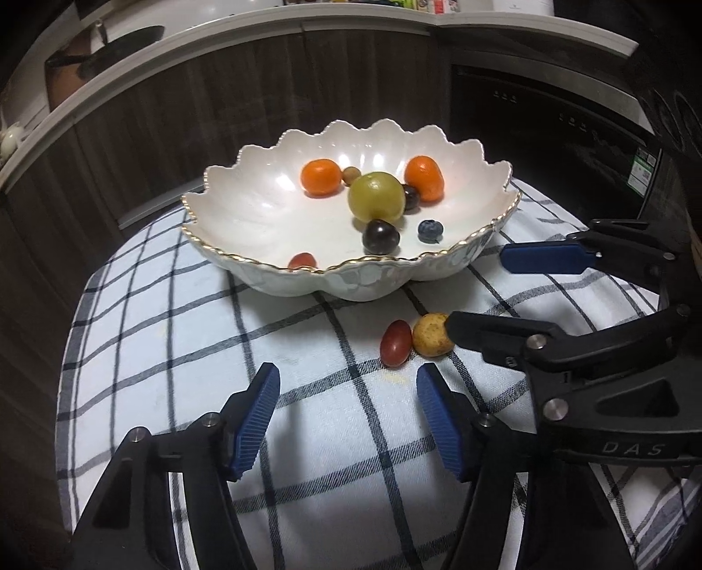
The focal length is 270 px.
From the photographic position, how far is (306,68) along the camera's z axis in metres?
0.454

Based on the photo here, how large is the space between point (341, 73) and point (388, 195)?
0.552 meters

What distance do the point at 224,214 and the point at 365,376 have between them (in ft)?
0.616

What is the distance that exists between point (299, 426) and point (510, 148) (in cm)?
71.1

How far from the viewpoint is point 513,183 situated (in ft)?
0.916

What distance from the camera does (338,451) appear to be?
0.398 ft

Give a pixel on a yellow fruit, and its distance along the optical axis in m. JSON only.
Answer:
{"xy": [432, 334], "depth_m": 0.142}

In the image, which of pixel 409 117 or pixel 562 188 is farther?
pixel 409 117

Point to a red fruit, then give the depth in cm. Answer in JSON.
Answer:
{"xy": [396, 349], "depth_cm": 14.5}

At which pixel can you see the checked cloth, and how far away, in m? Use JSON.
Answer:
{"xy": [176, 351], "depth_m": 0.167}

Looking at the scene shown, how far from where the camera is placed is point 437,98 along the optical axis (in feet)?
1.981

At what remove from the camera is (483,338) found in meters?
0.093

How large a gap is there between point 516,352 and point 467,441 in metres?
0.035

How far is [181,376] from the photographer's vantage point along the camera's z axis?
153 mm

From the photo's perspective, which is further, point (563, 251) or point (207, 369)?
point (207, 369)

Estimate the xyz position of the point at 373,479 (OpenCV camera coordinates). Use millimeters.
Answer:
(12, 88, 110)

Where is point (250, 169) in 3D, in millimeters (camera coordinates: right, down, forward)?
(-110, -146, 264)

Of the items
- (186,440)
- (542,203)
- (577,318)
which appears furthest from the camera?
(542,203)

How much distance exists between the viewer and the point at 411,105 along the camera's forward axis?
60.5cm

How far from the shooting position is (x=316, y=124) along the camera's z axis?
1.881 feet
